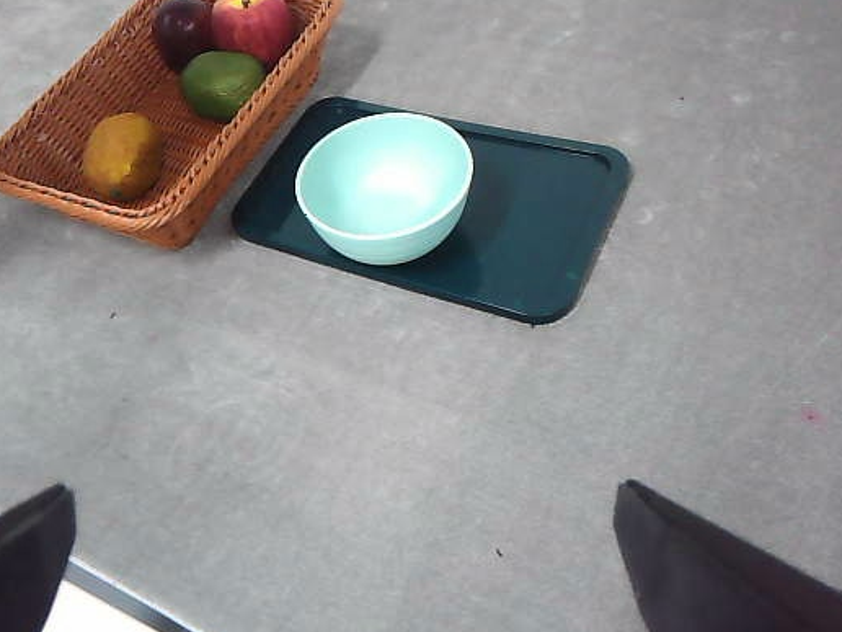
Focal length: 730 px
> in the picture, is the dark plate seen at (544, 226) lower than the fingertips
no
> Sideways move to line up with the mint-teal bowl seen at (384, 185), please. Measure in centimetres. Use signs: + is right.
2.9
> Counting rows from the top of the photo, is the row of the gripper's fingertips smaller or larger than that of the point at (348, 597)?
smaller
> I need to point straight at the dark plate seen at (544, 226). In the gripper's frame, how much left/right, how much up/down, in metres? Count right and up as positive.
(0.139, -0.047)
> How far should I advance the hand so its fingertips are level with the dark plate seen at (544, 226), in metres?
0.402
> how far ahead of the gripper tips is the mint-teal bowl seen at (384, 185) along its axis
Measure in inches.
17.4
